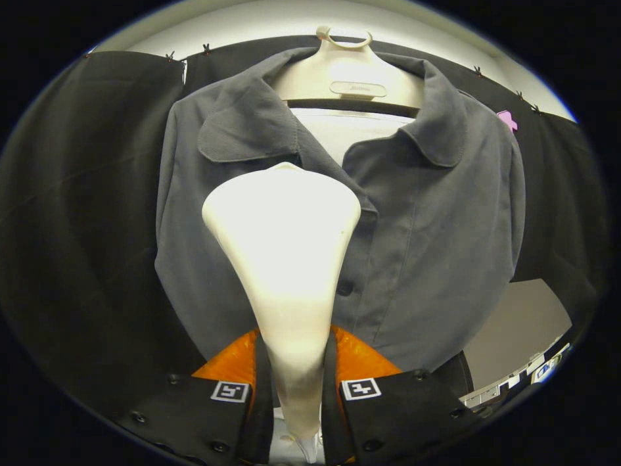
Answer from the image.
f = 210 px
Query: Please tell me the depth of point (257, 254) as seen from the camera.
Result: 109 mm.
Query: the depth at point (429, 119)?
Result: 144 mm.
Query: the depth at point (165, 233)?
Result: 216 mm.
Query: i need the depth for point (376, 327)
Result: 197 mm.
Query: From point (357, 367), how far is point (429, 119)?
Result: 225 mm.
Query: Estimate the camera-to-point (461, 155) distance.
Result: 161 mm.
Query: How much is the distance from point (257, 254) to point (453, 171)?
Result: 200 mm.
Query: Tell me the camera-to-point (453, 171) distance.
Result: 167 mm.
